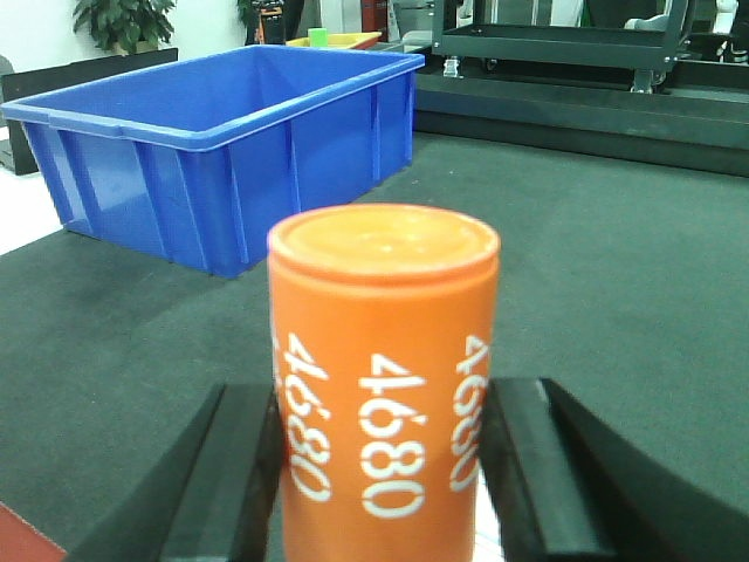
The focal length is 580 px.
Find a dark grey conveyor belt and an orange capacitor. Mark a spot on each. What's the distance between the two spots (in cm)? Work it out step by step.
Dark grey conveyor belt: pixel (609, 256), depth ≈ 66.3 cm
Orange capacitor: pixel (384, 341), depth ≈ 9.0 cm
Difference in the image plane ≈ 26.5 cm
Depth difference = 66.3 − 9.0 = 57.3 cm
Distance = √(difference in the image plane² + depth difference²) = √(26.5² + 57.3²) = 63.1 cm
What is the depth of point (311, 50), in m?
0.912
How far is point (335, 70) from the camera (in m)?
0.970
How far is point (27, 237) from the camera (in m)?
0.801
